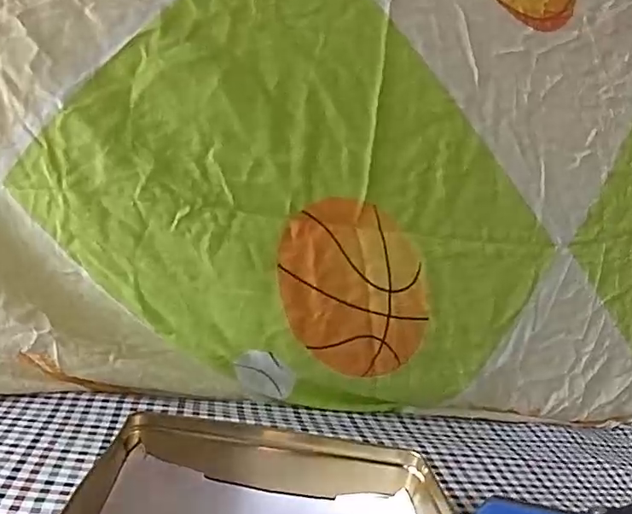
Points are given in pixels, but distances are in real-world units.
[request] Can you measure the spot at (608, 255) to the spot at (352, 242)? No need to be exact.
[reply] 337 mm
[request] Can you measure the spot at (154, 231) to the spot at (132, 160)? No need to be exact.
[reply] 63 mm
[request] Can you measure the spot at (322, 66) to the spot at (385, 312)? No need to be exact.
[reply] 228 mm
